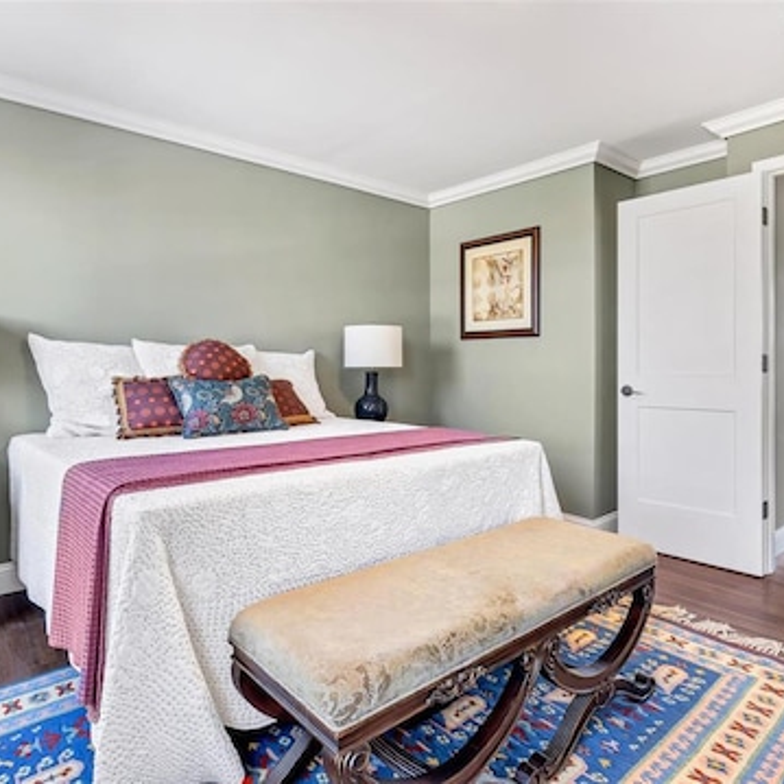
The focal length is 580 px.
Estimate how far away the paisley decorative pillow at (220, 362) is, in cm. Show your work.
Edges: (178, 362), (251, 365)
Physical size ≈ 36.1 cm
Size in pixels = √((251 − 178)² + (365 − 362)²) = 73 px
Depth = focal length × physical size / size in pixels = 580 × 36.1 / 73 = 286.8 cm
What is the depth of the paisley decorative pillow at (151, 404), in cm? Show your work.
Edges: (117, 409), (180, 409)
Physical size ≈ 27.8 cm
Size in pixels = 180 − 117 = 63 px
Depth = focal length × physical size / size in pixels = 580 × 27.8 / 63 = 255.9 cm
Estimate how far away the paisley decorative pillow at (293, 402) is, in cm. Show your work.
Edges: (272, 379), (303, 424)
Physical size ≈ 29.2 cm
Size in pixels = √((303 − 272)² + (424 − 379)²) = 55 px
Depth = focal length × physical size / size in pixels = 580 × 29.2 / 55 = 307.9 cm
